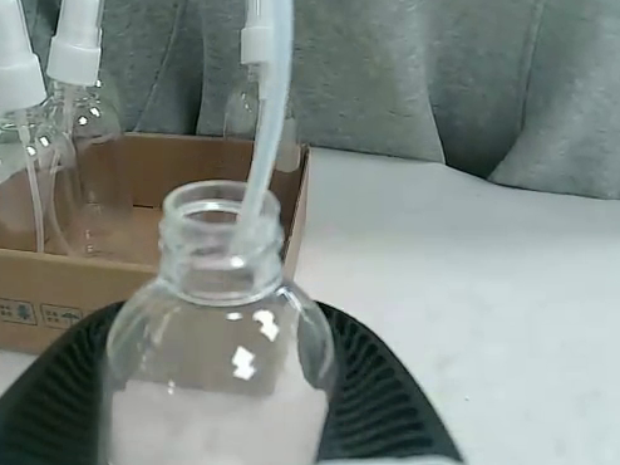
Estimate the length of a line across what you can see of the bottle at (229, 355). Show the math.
True size ≈ 4.6 cm
Edges: (107, 347), (334, 362)
Apparent size = √((334 - 107)² + (362 - 347)²) = 227 px
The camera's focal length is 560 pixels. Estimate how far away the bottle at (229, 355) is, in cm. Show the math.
Distance from the camera = focal length × true size / apparent size = 560 × 4.6 / 227 = 11.3 cm
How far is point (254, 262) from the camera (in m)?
0.111
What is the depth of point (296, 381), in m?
0.109
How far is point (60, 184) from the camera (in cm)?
28.7
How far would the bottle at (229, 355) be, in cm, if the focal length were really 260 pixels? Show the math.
Distance from the camera = focal length × true size / apparent size = 260 × 4.6 / 227 = 5.3 cm
